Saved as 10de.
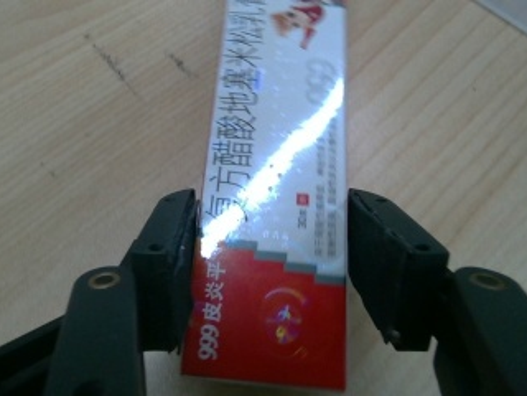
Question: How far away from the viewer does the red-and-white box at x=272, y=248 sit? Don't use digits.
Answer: Eighty-eight millimetres

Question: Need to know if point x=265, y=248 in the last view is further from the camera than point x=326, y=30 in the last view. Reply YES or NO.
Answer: NO

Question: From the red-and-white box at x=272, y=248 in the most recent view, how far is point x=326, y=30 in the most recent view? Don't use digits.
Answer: Seventy-seven millimetres

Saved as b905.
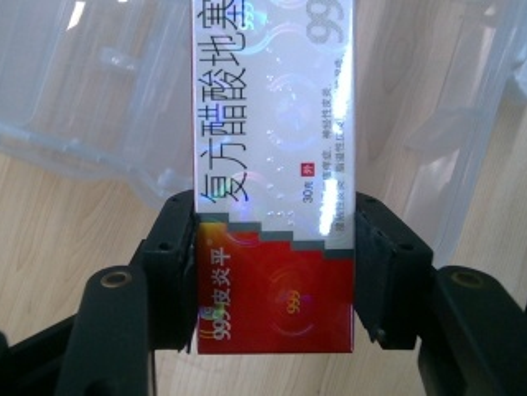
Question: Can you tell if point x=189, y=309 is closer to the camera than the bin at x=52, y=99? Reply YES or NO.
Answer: YES

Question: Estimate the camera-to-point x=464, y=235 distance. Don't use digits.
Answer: Two hundred seventy-six millimetres

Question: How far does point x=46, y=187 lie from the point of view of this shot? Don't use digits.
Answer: Three hundred thirty-two millimetres

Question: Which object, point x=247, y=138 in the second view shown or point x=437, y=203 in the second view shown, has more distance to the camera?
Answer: Point x=437, y=203 in the second view shown

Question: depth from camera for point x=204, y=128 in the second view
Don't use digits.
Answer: Eighty-seven millimetres

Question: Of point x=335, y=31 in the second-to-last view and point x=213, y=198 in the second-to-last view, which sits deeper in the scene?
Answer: Point x=335, y=31 in the second-to-last view

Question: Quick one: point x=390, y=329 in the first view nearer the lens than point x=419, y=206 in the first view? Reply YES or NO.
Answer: YES

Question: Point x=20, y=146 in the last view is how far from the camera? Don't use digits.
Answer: Three hundred thirty-nine millimetres

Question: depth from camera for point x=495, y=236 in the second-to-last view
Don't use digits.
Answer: One hundred twenty-two millimetres

